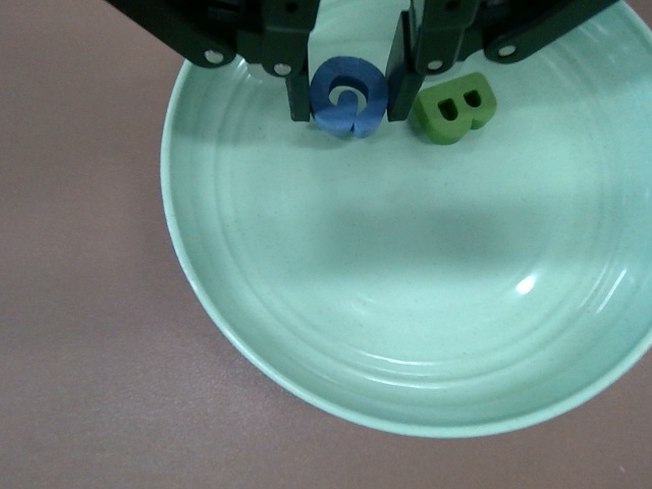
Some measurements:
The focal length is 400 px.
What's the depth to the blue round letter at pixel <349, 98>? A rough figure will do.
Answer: about 15 cm
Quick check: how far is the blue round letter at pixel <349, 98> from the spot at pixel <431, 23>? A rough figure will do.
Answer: about 6 cm
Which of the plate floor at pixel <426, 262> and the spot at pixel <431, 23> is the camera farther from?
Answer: the plate floor at pixel <426, 262>
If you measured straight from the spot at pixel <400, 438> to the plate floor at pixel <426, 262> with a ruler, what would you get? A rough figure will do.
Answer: about 7 cm
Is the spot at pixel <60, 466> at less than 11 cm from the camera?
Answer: no
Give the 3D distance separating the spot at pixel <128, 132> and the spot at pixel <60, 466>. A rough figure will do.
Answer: about 13 cm
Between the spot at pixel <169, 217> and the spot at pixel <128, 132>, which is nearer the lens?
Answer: the spot at pixel <169, 217>
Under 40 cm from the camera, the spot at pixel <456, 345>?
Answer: yes
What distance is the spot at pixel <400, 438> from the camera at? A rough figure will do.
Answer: about 15 cm
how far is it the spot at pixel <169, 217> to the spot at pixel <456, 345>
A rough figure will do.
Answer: about 12 cm
